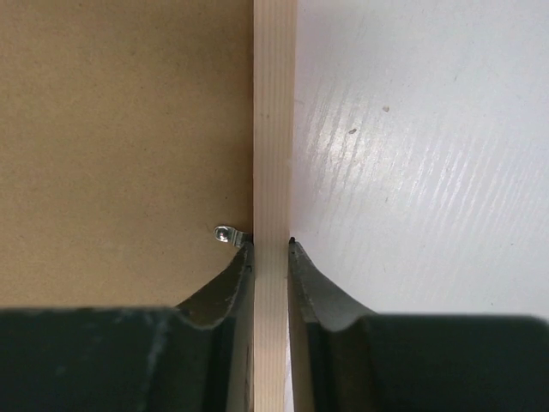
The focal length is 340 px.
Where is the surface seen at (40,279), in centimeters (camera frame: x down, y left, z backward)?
(3.2, 11.7, -16.3)

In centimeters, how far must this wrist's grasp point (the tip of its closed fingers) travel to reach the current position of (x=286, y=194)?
2.9

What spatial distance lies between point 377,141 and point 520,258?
0.316 feet

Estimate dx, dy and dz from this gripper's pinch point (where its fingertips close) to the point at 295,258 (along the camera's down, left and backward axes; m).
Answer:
(-0.001, -0.008, 0.029)

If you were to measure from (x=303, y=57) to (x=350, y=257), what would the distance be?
0.304 ft

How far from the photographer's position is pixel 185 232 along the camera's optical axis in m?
0.157

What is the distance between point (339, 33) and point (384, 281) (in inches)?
4.53

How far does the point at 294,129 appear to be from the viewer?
14.3 cm

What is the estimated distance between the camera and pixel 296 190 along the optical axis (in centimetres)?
15.1

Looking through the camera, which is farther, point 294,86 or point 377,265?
point 377,265

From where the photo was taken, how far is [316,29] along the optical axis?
0.434ft

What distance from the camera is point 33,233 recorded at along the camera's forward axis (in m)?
0.155

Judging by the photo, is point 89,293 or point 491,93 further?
point 89,293

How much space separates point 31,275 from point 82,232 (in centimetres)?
3.7

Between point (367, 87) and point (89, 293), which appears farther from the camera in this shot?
point (89, 293)

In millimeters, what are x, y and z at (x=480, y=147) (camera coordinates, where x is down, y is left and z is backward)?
(-30, -91, -148)

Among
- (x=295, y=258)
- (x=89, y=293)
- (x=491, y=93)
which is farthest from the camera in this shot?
(x=89, y=293)

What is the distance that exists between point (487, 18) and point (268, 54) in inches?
3.60

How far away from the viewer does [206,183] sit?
0.150 meters

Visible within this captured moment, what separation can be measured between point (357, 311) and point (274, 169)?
0.233 feet

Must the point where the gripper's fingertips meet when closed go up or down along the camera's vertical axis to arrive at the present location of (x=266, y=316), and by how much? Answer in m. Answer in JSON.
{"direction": "down", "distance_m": 0.028}

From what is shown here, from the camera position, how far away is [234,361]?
0.203 ft

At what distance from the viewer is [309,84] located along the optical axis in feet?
0.453

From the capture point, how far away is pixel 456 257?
164 mm

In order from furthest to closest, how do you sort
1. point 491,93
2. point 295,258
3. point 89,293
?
point 89,293, point 491,93, point 295,258

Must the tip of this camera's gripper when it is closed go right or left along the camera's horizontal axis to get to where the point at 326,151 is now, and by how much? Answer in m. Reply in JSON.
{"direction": "right", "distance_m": 0.023}

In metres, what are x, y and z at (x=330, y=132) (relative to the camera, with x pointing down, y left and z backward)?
(-0.035, -0.023, -0.144)
